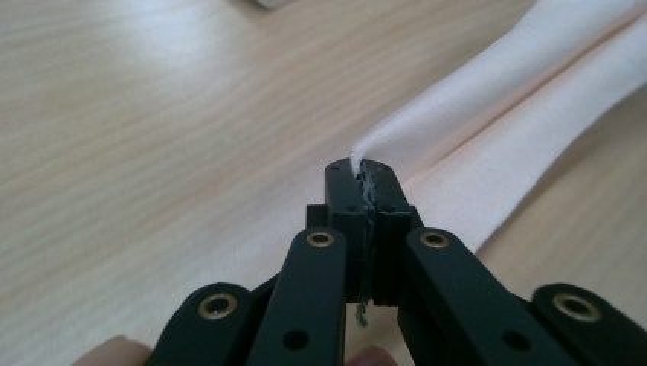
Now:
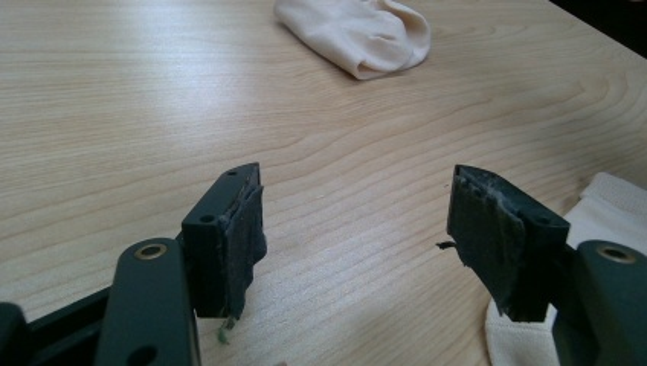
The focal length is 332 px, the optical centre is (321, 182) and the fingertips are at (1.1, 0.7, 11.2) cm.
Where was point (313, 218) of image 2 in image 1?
[221, 161]
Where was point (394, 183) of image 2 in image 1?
[303, 112]
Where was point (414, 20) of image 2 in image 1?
out of view
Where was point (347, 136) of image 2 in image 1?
[257, 72]
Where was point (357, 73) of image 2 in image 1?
[267, 2]
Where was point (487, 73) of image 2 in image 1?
out of view
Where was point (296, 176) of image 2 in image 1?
[205, 123]
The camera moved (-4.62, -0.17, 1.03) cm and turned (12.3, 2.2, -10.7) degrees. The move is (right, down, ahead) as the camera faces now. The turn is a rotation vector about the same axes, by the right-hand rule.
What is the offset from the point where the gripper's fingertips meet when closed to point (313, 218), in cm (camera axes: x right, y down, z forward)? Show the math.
Same point in image 1: (221, 161)
Lens distortion: small
Corrected for the turn = (221, 161) rotated by (-12.3, -2.2, 10.7) degrees = (206, 213)
Shift in x = 206 − 313 = -107 px
Pixels from centre = 206 − 321 = -115 px
Depth = (focal length × move right − pixels from centre × move ahead) / shift = (332 × (-4.62) − (-115) × 1.03) / (-107) = (-1533.84 − (-118.45)) / (-107) = -1415.39 / (-107) = 13.2 cm
Right of the camera = (x − centre x) × depth / focal length = (313 − 321) × 13.2 / 332 = -0.3 cm
Down from the camera = (y − centre y) × depth / focal length = (218 − 182) × 13.2 / 332 = 1.4 cm
From the fingertips = (right, down, depth) − fingertips = (-0.3, 1.4, 13.2) − (1.1, 0.7, 11.2) = (-1.4, 0.7, 2.0) cm
If I closed now, would that point be between the fingertips? no
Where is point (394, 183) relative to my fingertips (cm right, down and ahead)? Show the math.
Same point in image 1: (303, 112)
Lens distortion: small
Corrected for the turn = (303, 112) rotated by (-12.3, -2.2, 10.7) degrees = (297, 181)
Shift in x = 297 − 394 = -97 px
Pixels from centre = 297 − 321 = -24 px
Depth = (focal length × move right − pixels from centre × move ahead) / shift = (332 × (-4.62) − (-24) × 1.03) / (-97) = (-1533.84 − (-24.72)) / (-97) = -1509.12 / (-97) = 15.6 cm
Right of the camera = (x − centre x) × depth / focal length = (394 − 321) × 15.6 / 332 = 3.4 cm
Down from the camera = (y − centre y) × depth / focal length = (183 − 182) × 15.6 / 332 = 0.0 cm
From the fingertips = (right, down, depth) − fingertips = (3.4, 0.0, 15.6) − (1.1, 0.7, 11.2) = (2.3, -0.7, 4.4) cm
If I closed now, would that point be between the fingertips? no
